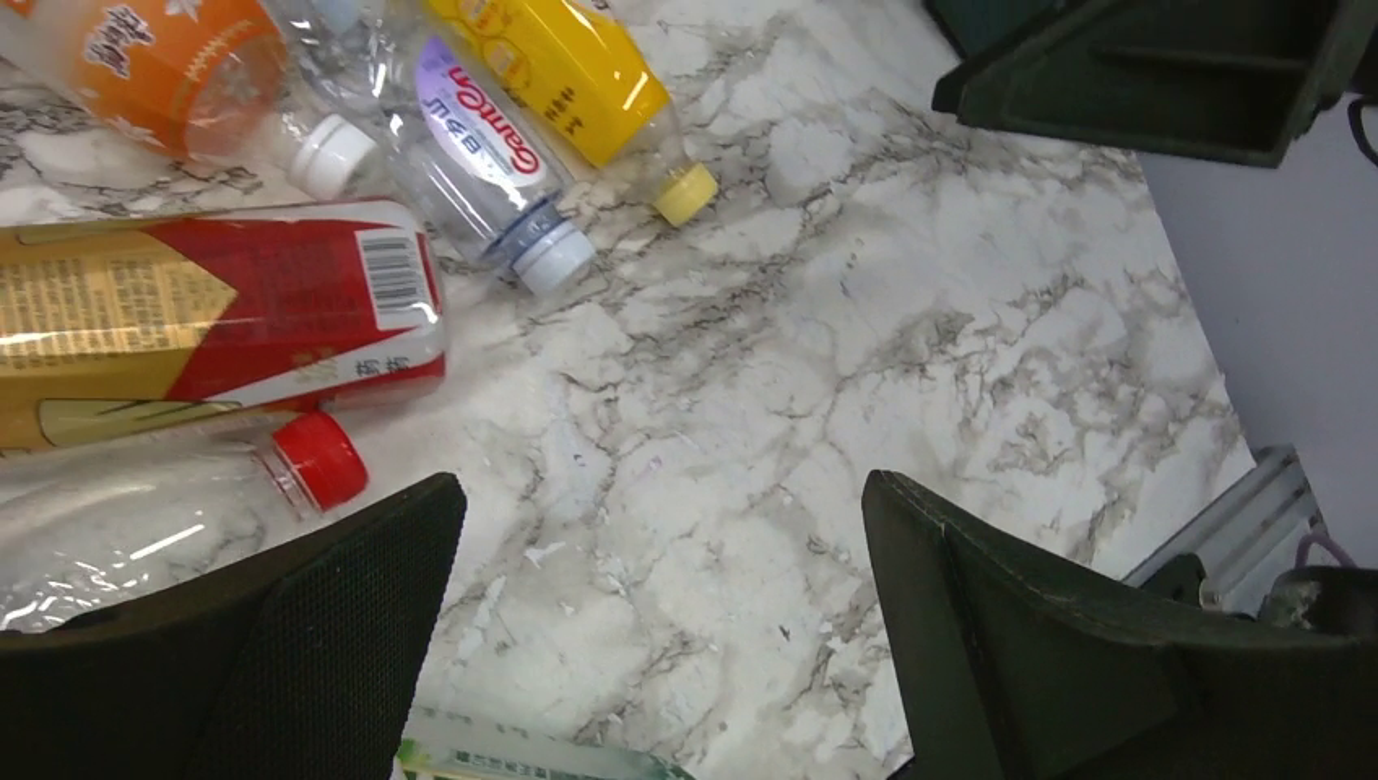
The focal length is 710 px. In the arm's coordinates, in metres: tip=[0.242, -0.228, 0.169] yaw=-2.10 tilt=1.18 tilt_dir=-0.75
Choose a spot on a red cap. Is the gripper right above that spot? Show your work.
Red cap: at (312, 442)
Going straight down, the gripper lands at: (488, 531)
Error right in the picture: about -0.068 m
Error up in the picture: about 0.023 m
Picture right, in the arm's axes = (cos(yaw), sin(yaw)) = (cos(-2.10), sin(-2.10)) = (-0.505, -0.863)
Picture up, in the arm's axes = (-sin(yaw), cos(yaw)) = (0.863, -0.505)
Move = error right * picture right + error up * picture up = -0.068 * (-0.505, -0.863) + 0.023 * (0.863, -0.505) = (0.054, 0.047) m
Goal = tip + move = (0.242, -0.228) + (0.054, 0.047) = (0.296, -0.181) m
Distance to move = sqrt(0.054^2 + 0.047^2) = 0.072 m
Lined up (within 0.02 m)? 0.072 >= 0.02, so no
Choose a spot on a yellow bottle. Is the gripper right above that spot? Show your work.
Yellow bottle: at (561, 56)
Going straight down, the gripper lands at: (488, 531)
Error right in the picture: about 0.005 m
Error up in the picture: about 0.192 m
Picture right, in the arm's axes = (cos(yaw), sin(yaw)) = (cos(-2.10), sin(-2.10)) = (-0.505, -0.863)
Picture up, in the arm's axes = (-sin(yaw), cos(yaw)) = (0.863, -0.505)
Move = error right * picture right + error up * picture up = 0.005 * (-0.505, -0.863) + 0.192 * (0.863, -0.505) = (0.163, -0.101) m
Goal = tip + move = (0.242, -0.228) + (0.163, -0.101) = (0.405, -0.329) m
Distance to move = sqrt(0.163^2 + (-0.101)^2) = 0.192 m
Lined up (within 0.02 m)? 0.192 >= 0.02, so no
